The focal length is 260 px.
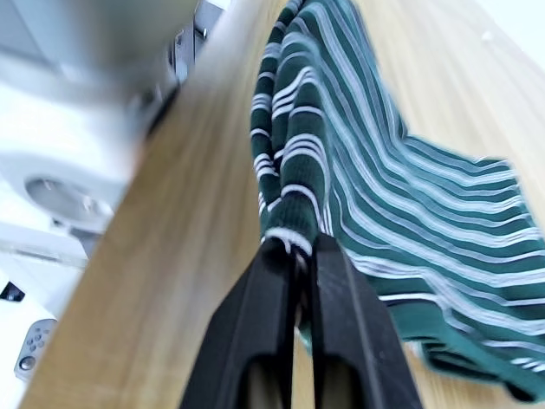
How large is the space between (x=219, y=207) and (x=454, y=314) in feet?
0.507

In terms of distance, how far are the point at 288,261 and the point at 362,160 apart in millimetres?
158

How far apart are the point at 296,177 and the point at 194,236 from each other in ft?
0.252

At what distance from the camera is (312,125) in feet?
0.352

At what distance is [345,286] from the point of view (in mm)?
63

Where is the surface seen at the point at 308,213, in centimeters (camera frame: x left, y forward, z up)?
(-1.1, 8.0, -0.3)

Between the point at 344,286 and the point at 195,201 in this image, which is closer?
the point at 344,286

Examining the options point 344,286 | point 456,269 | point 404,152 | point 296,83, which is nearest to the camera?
point 344,286

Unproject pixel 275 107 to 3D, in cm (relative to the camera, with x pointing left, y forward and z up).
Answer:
(-0.2, 13.3, 4.8)

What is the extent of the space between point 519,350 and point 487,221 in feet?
0.357

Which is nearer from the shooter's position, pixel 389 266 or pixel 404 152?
pixel 389 266

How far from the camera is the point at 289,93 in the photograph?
0.425ft

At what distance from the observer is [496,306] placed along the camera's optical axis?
0.547 feet

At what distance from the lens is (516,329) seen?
0.510 ft

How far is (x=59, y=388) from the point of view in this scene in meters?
0.085

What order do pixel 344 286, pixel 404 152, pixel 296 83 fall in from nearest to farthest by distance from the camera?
1. pixel 344 286
2. pixel 296 83
3. pixel 404 152

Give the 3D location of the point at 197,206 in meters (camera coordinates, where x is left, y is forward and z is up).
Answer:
(0.043, 0.152, -0.001)

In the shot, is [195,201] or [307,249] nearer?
[307,249]

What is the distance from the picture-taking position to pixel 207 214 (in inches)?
5.93

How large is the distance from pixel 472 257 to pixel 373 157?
0.106m

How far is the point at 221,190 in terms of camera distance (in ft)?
0.532

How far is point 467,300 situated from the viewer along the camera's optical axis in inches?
6.45

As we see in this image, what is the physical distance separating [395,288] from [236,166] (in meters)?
0.122
